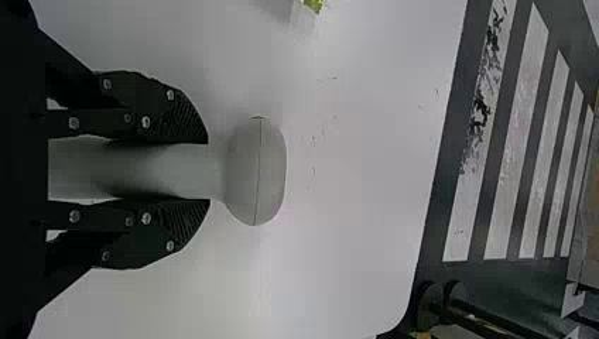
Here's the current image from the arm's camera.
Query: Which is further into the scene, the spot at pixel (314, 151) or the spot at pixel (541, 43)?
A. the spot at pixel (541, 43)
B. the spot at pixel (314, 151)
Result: A
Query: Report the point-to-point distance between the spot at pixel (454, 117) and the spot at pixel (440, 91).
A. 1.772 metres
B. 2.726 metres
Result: A
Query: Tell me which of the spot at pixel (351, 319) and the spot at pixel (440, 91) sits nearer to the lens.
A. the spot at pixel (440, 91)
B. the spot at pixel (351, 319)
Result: B
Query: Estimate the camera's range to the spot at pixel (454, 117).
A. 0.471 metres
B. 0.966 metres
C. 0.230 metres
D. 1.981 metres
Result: D
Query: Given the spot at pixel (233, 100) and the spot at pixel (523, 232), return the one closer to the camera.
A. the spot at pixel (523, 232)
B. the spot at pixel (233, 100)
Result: B
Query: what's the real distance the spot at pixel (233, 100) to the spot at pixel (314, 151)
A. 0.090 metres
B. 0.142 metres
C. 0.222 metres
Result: A
